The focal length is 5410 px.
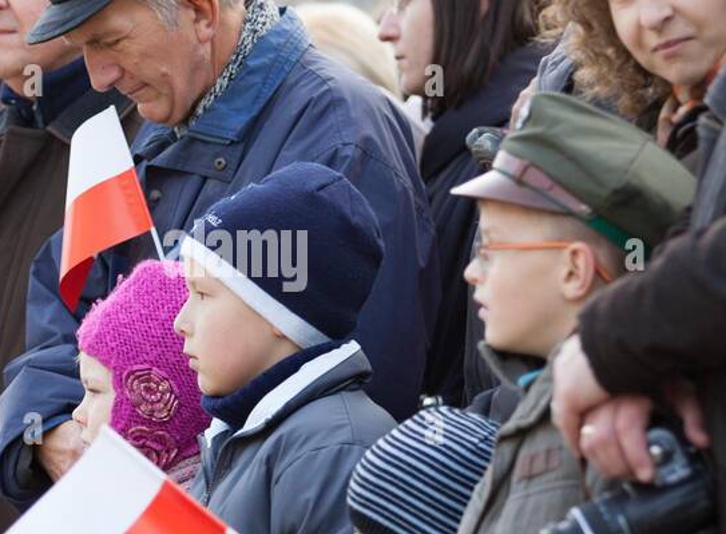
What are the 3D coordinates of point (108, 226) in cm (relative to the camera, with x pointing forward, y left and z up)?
(1059, 50, 8)

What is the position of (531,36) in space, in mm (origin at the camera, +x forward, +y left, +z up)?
(11501, -357, 488)

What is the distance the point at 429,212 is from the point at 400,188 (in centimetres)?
44

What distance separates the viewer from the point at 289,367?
919 centimetres

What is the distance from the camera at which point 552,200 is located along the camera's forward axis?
793 centimetres

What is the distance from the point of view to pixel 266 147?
10.5m

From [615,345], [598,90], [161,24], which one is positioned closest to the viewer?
[615,345]

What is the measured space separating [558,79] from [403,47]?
2.41 meters

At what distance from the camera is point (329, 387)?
9179 millimetres

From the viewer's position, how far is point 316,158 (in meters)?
10.3

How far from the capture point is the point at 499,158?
798 centimetres

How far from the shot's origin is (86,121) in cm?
1146

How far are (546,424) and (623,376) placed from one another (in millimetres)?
614

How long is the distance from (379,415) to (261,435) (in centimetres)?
20

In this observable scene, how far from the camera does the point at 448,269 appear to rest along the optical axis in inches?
430

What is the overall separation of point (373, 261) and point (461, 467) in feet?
3.86

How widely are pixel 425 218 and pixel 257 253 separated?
1.27 m

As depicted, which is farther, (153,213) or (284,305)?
(153,213)

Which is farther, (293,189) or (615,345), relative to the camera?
(293,189)

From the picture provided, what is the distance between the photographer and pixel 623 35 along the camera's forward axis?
823cm

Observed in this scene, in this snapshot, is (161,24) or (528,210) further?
(161,24)

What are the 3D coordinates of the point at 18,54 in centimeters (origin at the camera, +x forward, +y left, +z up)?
(1190, 76, 47)

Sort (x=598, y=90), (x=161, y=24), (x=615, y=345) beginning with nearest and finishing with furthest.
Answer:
1. (x=615, y=345)
2. (x=598, y=90)
3. (x=161, y=24)
